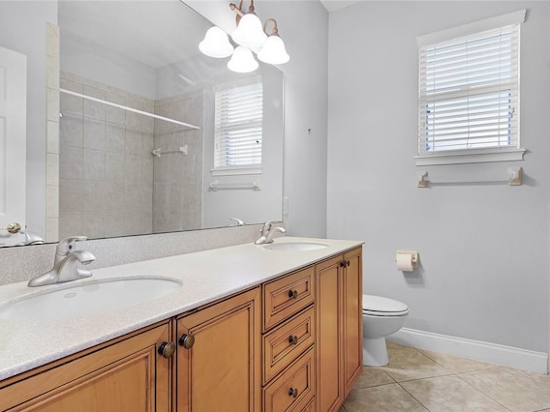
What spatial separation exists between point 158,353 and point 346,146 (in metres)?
2.42

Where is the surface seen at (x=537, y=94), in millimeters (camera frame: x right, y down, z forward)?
(1711, -728, 2117)

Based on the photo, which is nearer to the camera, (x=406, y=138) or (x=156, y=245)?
(x=156, y=245)

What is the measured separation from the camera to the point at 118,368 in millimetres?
609

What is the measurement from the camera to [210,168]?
165 centimetres

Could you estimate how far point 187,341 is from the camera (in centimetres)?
74

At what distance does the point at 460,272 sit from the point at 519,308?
0.40 metres

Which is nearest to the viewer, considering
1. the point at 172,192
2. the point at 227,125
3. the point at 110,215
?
the point at 110,215

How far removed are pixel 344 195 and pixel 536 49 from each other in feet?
5.27

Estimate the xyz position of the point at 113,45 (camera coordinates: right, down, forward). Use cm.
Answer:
(-59, -59, 122)

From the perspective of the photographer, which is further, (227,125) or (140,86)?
(227,125)

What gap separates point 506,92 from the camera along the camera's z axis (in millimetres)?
2215

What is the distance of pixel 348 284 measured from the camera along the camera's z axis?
1.71 metres

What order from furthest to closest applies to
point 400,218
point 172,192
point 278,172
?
point 400,218 > point 278,172 > point 172,192

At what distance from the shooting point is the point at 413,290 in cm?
251

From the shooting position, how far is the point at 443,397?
73.6 inches

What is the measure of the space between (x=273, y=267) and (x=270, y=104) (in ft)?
4.04

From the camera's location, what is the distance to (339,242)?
6.45 ft

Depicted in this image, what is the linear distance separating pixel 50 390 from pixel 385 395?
1.88 m

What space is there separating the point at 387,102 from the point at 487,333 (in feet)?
6.06

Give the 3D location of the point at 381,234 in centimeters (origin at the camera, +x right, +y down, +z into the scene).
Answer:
(86, 23, 265)

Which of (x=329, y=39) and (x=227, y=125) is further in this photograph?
(x=329, y=39)

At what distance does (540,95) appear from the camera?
2109mm
